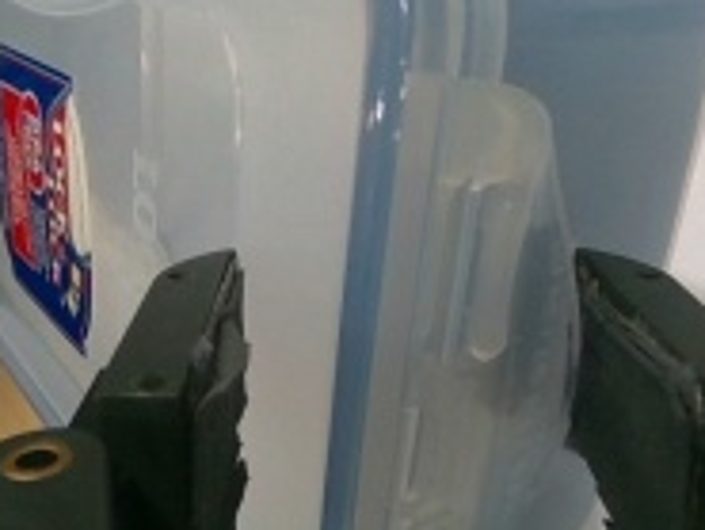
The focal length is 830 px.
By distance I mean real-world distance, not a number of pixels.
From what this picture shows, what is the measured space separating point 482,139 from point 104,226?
110 millimetres

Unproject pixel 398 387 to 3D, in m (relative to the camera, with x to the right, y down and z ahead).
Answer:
(0.005, 0.013, 0.088)

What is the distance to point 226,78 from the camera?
10.8cm

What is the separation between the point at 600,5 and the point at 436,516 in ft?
0.21

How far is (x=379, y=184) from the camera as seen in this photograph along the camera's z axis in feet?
0.27

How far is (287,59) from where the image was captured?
0.09 metres

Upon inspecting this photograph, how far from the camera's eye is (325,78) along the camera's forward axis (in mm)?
88

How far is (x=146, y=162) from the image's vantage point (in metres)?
0.15

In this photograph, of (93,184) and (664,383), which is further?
(93,184)

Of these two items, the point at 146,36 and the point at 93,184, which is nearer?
the point at 146,36

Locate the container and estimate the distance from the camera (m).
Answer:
(177, 24), 0.122 m

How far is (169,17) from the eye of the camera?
123 mm

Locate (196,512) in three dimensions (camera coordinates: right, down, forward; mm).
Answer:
(-13, 21, 71)

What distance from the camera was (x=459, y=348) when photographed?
0.303 ft

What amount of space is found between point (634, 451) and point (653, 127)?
5.6cm

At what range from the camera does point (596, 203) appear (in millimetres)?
118

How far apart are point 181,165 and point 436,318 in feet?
0.20
